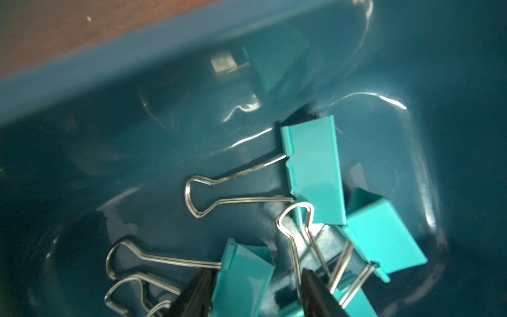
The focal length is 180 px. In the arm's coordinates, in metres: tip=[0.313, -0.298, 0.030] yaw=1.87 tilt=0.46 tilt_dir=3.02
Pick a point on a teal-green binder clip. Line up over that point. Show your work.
Teal-green binder clip: pixel (244, 276)
Going straight down, the gripper lands at: (253, 270)
Offset right in the picture ≈ -0.006 m
Offset up in the picture ≈ 0.003 m
Picture right, in the arm's axes = (cos(yaw), sin(yaw)) = (cos(1.87), sin(1.87)) = (-0.295, 0.956)
Picture up, in the arm's axes = (-sin(yaw), cos(yaw)) = (-0.956, -0.295)
Move = offset right × picture right + offset up × picture up = -0.006 × (-0.295, 0.956) + 0.003 × (-0.956, -0.295) = (-0.001, -0.007) m
Goal = tip + move = (0.313, -0.298) + (-0.001, -0.007) = (0.312, -0.305) m
Distance to move = √((-0.001)² + (-0.007)²) = 0.007 m
Lined up before moving (within 0.02 m)? 0.007 < 0.02, so yes
